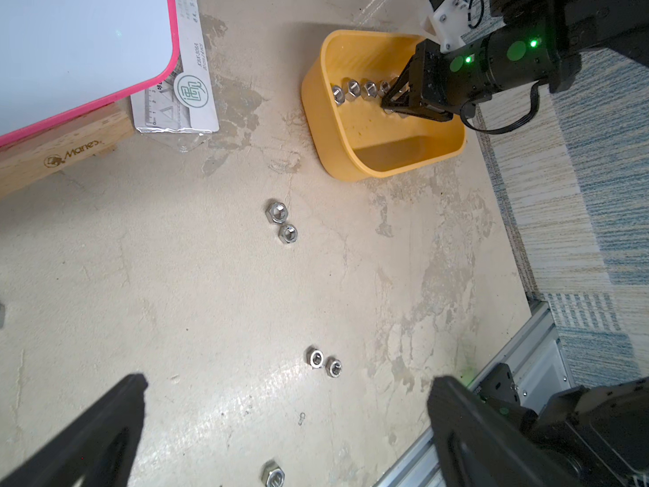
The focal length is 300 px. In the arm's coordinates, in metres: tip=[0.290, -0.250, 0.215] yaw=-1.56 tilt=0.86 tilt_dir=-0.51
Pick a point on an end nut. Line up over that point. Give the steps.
End nut: at (272, 477)
Spot straight below the gripper: (183, 335)
Offset right in the picture ≈ 0.089 m
Offset up in the picture ≈ -0.122 m
Picture right, in the arm's axes = (cos(yaw), sin(yaw)) = (cos(-1.56), sin(-1.56)) = (0.011, -1.000)
Picture up, in the arm's axes = (-sin(yaw), cos(yaw)) = (1.000, 0.011)
Move = offset right × picture right + offset up × picture up = 0.089 × (0.011, -1.000) + (-0.122) × (1.000, 0.011) = (-0.121, -0.090) m
New position = tip + move = (0.290, -0.250) + (-0.121, -0.090) = (0.169, -0.340) m
Distance to move = √((-0.121)² + (-0.090)²) = 0.151 m
Lined up to begin with (within 0.02 m)? 0.151 ≥ 0.02, so no
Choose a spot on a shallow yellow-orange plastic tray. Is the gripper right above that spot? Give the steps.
Shallow yellow-orange plastic tray: at (369, 143)
Spot straight below the gripper: (183, 335)
Offset right in the picture ≈ 0.222 m
Offset up in the picture ≈ 0.225 m
Picture right, in the arm's axes = (cos(yaw), sin(yaw)) = (cos(-1.56), sin(-1.56)) = (0.011, -1.000)
Picture up, in the arm's axes = (-sin(yaw), cos(yaw)) = (1.000, 0.011)
Move = offset right × picture right + offset up × picture up = 0.222 × (0.011, -1.000) + 0.225 × (1.000, 0.011) = (0.227, -0.220) m
New position = tip + move = (0.290, -0.250) + (0.227, -0.220) = (0.517, -0.470) m
Distance to move = √(0.227² + (-0.220)²) = 0.316 m
Lined up (within 0.02 m)? 0.316 ≥ 0.02, so no
